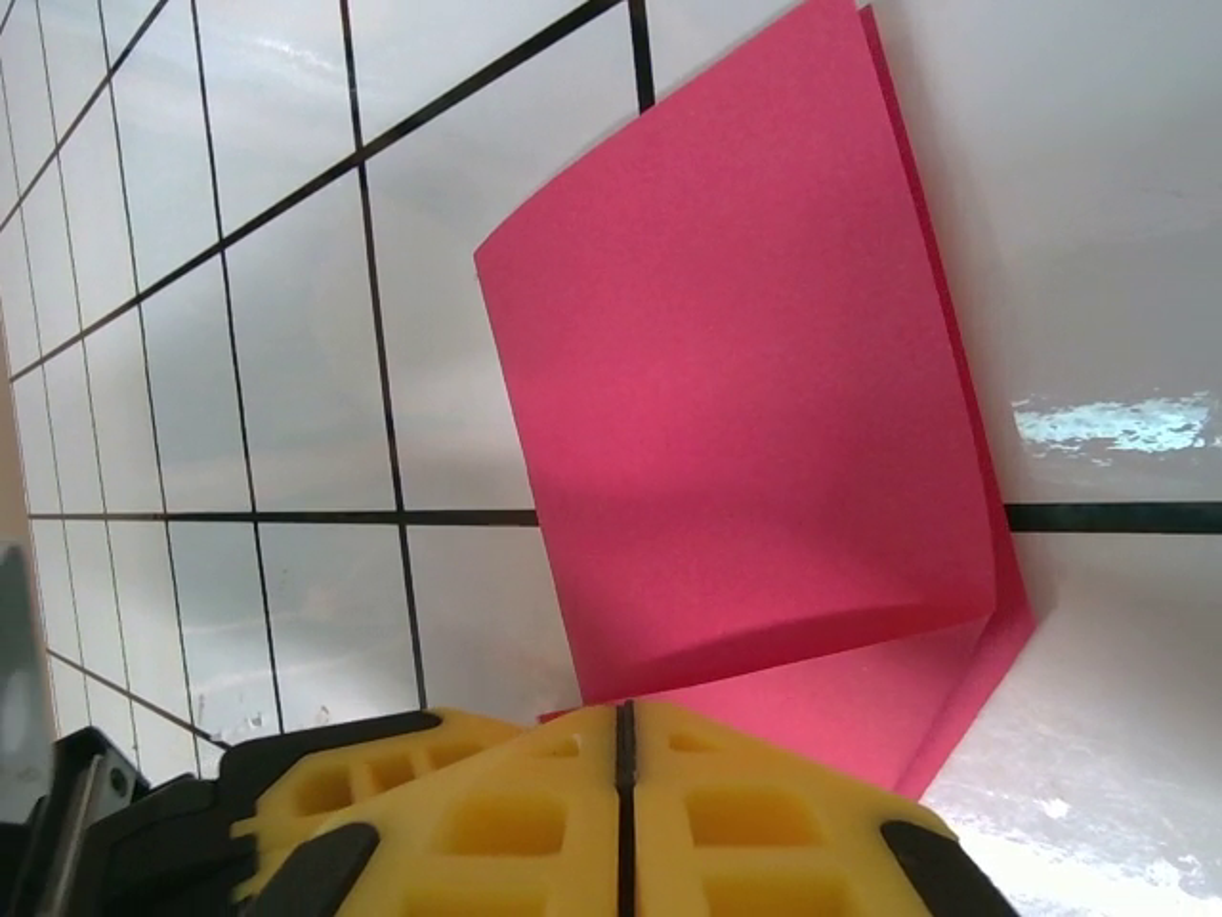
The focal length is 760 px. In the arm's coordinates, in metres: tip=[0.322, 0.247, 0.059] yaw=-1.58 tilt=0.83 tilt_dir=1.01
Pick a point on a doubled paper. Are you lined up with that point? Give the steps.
Doubled paper: pixel (764, 423)
Spot straight below the gripper: (808, 656)
Offset right in the picture ~ -0.007 m
Offset up in the picture ~ 0.039 m
Picture right, in the arm's axes = (cos(yaw), sin(yaw)) = (cos(-1.58), sin(-1.58)) = (-0.009, -1.000)
Picture up, in the arm's axes = (-sin(yaw), cos(yaw)) = (1.000, -0.009)
Move = offset right * picture right + offset up * picture up = -0.007 * (-0.009, -1.000) + 0.039 * (1.000, -0.009) = (0.039, 0.007) m
Goal = tip + move = (0.322, 0.247) + (0.039, 0.007) = (0.361, 0.254) m
Distance to move = sqrt(0.039**2 + 0.007**2) = 0.040 m
Lined up (within 0.02 m)? 0.040 >= 0.02, so no
